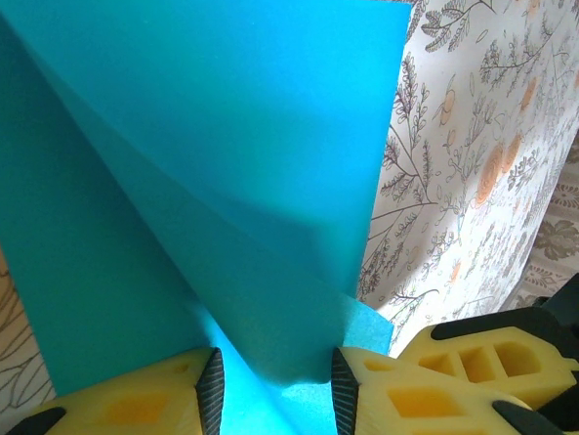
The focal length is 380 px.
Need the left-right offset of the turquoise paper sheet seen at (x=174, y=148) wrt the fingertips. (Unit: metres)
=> left: 0.019 m
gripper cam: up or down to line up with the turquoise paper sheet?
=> up
